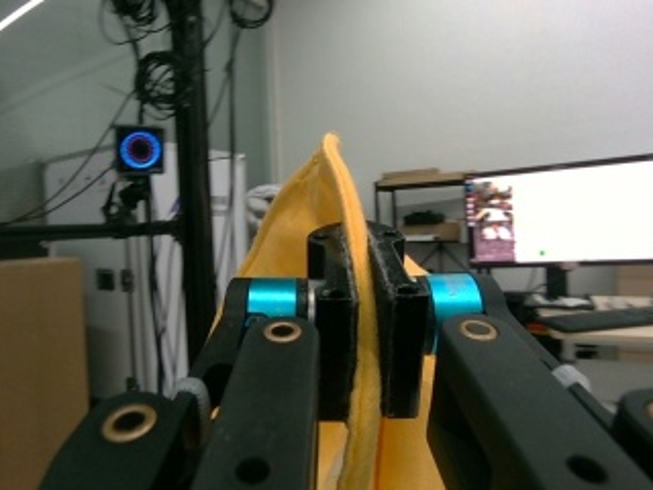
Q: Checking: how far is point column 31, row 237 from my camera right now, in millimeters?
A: 1010 millimeters
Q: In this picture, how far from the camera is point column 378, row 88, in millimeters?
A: 3547 millimeters
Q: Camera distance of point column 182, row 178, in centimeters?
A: 138.0 centimeters
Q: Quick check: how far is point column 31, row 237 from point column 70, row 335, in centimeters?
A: 86.6 centimeters
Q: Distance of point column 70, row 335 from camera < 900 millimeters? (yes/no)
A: No
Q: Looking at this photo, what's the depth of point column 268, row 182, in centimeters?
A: 404.0 centimeters
